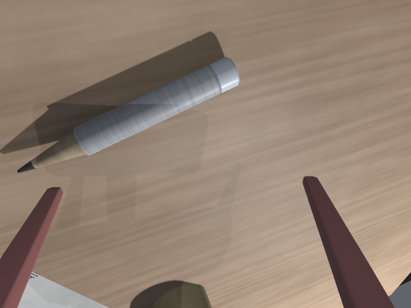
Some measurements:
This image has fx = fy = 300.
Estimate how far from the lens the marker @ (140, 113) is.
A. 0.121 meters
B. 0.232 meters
A
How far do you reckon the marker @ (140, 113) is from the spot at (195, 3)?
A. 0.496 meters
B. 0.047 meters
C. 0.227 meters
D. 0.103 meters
B
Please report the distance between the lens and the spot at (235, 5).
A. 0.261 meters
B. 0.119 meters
B
